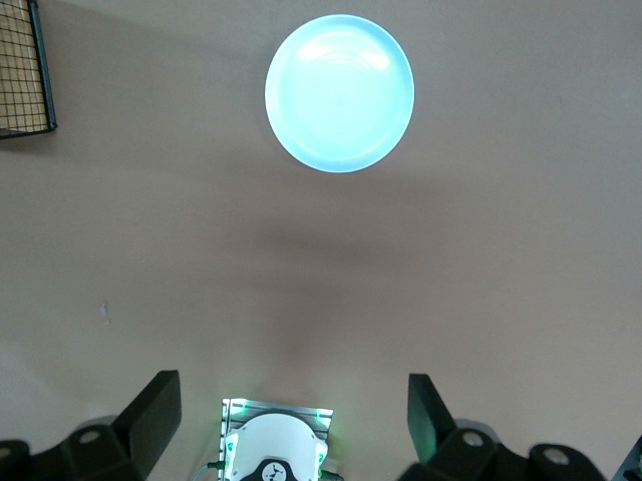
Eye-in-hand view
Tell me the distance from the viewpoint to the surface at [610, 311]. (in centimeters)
61.7 centimeters
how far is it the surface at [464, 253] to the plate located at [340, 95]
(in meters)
0.291 meters
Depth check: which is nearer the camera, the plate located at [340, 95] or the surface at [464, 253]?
The plate located at [340, 95]
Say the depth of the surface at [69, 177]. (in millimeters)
536 millimeters
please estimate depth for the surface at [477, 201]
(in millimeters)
549 millimeters
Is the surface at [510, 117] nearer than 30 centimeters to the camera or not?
No
